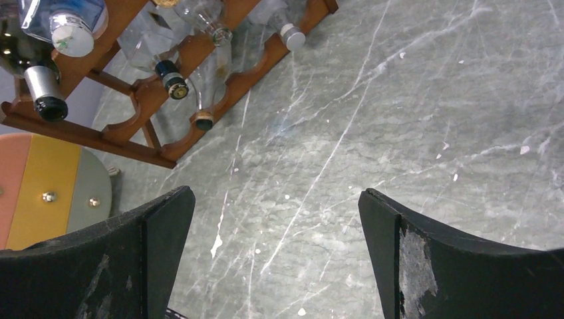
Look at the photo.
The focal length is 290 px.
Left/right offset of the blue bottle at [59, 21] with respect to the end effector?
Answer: About 20.7 centimeters left.
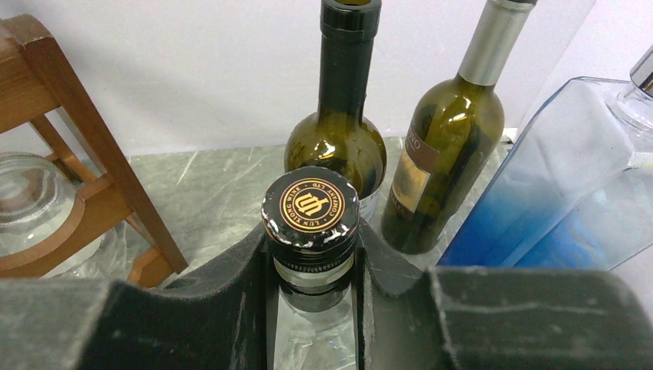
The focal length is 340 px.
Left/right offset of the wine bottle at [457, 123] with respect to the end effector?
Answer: About 10.2 centimeters right.
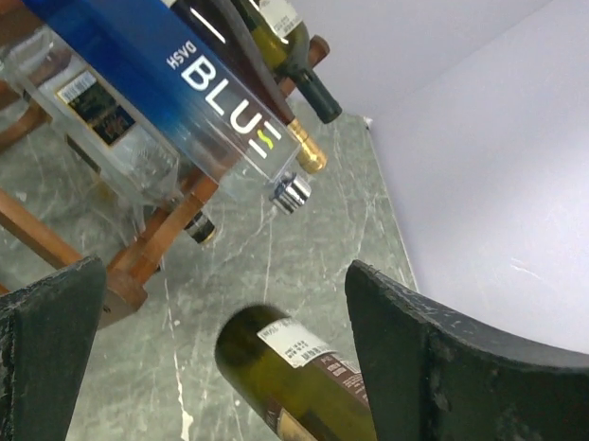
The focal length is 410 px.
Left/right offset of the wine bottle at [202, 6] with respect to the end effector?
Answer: About 3.3 centimeters left.
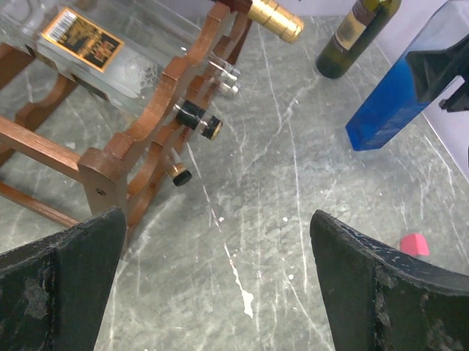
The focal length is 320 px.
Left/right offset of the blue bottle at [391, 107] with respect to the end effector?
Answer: About 25.3 centimeters right.
